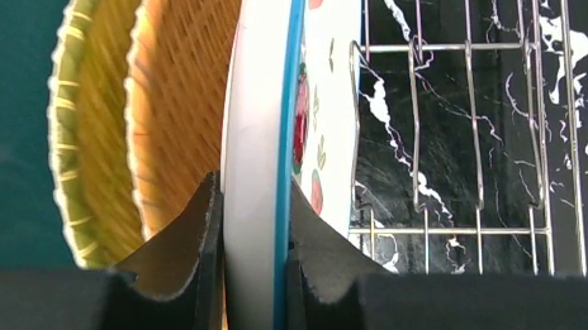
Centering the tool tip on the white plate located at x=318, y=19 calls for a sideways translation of three centimetres to the right.
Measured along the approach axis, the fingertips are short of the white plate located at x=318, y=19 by ten centimetres.
